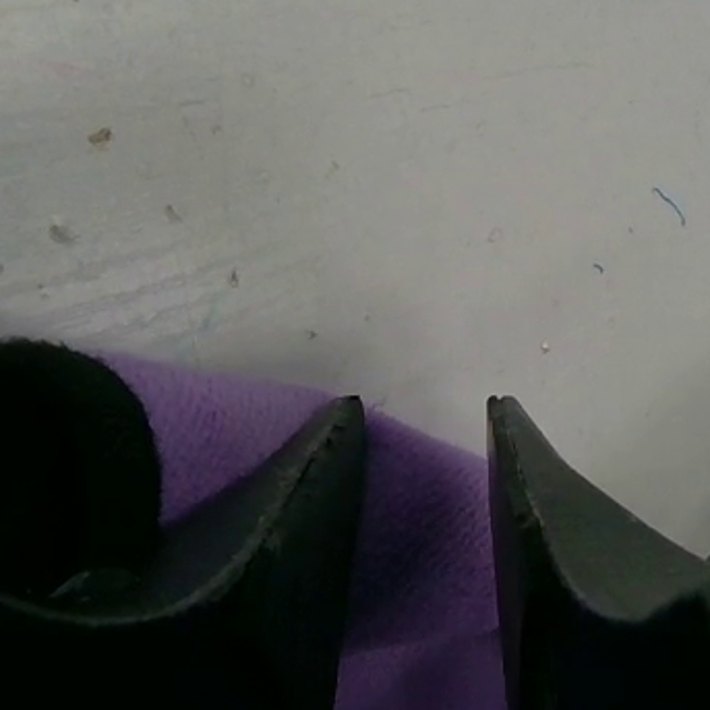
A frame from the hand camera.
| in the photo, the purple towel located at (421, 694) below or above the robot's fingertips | below |
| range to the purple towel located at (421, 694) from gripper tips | 6 cm |
